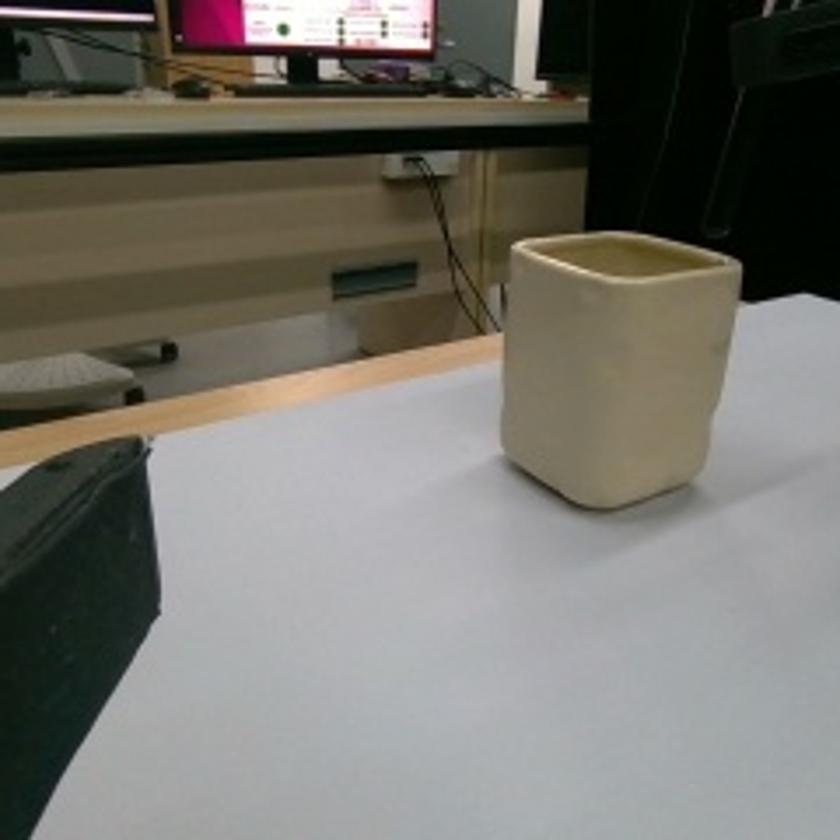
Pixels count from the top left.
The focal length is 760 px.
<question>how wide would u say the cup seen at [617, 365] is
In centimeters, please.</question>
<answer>9.4 cm.</answer>
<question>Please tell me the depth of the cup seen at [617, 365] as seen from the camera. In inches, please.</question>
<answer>11.9 in.</answer>
